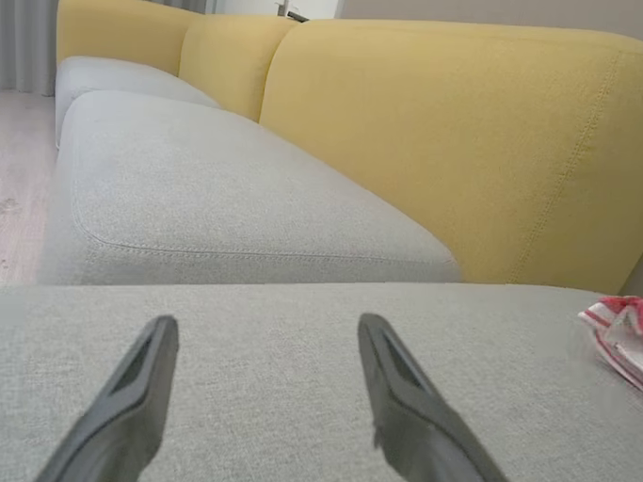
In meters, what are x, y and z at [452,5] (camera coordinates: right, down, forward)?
(0.332, -0.607, 1.298)

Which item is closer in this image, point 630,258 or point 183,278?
point 183,278

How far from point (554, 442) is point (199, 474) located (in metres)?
0.187

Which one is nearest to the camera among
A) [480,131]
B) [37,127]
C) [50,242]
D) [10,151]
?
[50,242]

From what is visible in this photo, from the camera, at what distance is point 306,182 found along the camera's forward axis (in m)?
0.751

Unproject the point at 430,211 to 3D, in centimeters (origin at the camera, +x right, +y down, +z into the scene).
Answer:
(19.1, -5.1, 86.0)

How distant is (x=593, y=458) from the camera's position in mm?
241

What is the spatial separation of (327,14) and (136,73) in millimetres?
792

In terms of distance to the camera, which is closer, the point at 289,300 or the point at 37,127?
the point at 289,300

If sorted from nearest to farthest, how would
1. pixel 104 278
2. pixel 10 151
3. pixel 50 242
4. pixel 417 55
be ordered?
pixel 104 278
pixel 50 242
pixel 417 55
pixel 10 151

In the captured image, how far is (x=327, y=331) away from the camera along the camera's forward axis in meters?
0.304

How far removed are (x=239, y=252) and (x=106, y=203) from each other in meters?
0.167

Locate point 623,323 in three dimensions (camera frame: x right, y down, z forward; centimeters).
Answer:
(21.0, 5.8, 33.9)

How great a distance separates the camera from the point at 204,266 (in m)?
0.491

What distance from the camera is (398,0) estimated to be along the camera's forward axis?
149.8 centimetres

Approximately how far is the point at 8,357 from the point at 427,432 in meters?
0.215

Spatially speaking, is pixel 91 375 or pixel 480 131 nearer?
pixel 91 375

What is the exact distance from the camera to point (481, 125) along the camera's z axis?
793 millimetres

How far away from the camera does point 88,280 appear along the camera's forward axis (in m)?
0.449

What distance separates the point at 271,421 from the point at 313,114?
1.141 m

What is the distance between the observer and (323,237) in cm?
59.3

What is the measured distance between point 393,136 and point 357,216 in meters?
0.356

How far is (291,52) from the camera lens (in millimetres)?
1427
